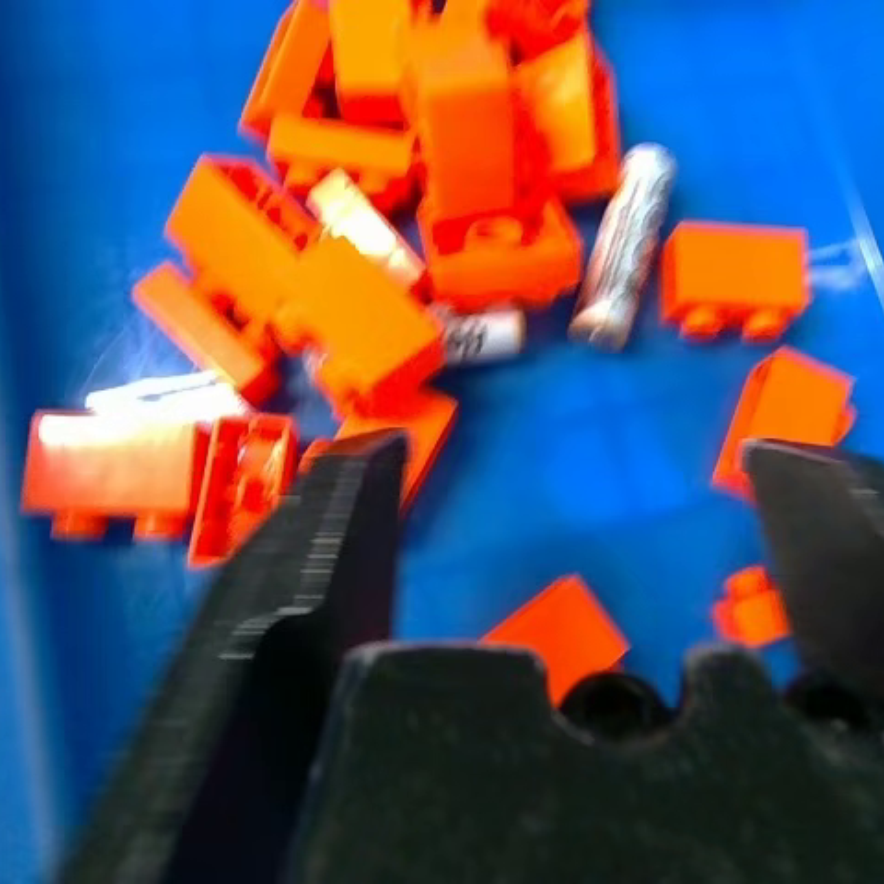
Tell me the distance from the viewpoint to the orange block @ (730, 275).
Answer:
0.161 m
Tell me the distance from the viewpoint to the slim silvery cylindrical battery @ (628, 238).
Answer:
0.160 m
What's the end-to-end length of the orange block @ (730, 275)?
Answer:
0.033 m
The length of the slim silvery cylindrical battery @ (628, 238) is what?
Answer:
0.048 m
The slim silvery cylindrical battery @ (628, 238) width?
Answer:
0.013 m
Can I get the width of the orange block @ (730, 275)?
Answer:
0.023 m
